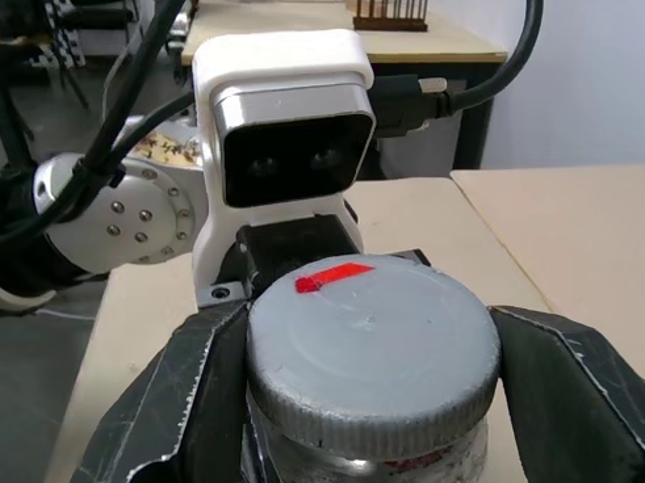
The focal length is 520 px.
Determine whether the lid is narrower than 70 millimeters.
Yes
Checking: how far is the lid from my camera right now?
90 millimeters
